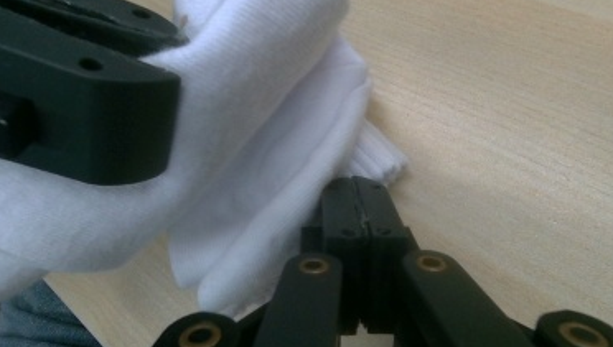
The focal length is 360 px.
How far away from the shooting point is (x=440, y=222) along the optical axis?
0.110m

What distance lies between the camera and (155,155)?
65 mm

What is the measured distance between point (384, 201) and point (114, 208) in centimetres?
5.8

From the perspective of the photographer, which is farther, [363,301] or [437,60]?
[437,60]

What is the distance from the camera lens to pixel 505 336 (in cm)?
4.9

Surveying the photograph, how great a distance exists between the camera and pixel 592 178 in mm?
98

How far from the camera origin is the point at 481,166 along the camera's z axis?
10.9cm

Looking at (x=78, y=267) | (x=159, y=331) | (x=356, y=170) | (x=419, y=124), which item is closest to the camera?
(x=78, y=267)

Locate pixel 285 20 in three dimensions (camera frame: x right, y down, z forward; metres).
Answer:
(-0.004, -0.031, 0.073)

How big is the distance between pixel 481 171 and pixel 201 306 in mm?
91

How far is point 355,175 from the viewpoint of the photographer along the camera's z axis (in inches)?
3.82

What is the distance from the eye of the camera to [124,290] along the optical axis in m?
0.148

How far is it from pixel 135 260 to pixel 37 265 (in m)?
0.080

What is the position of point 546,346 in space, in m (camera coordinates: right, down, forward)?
(0.036, 0.026, 0.052)

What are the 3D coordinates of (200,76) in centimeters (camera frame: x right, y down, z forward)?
(-1.9, -1.8, 6.6)

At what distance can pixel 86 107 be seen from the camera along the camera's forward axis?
0.171ft

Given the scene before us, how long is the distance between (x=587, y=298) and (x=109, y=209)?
0.395 ft

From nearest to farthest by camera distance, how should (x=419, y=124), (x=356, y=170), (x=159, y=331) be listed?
1. (x=356, y=170)
2. (x=419, y=124)
3. (x=159, y=331)

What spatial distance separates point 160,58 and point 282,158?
0.142 feet

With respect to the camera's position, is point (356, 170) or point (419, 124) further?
point (419, 124)

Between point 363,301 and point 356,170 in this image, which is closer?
point 363,301

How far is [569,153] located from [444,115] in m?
0.037

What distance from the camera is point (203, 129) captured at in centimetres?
7.1
